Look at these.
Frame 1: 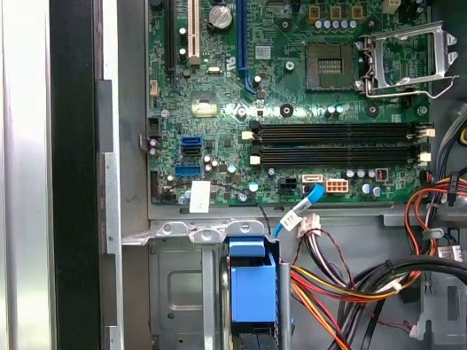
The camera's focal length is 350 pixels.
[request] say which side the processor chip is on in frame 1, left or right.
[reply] Right.
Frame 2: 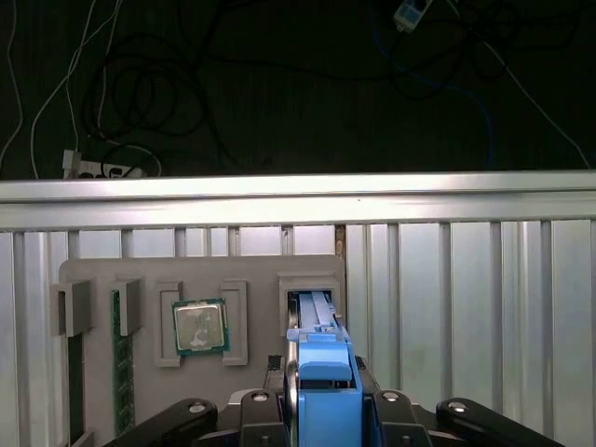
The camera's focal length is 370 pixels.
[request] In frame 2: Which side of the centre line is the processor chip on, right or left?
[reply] Left.
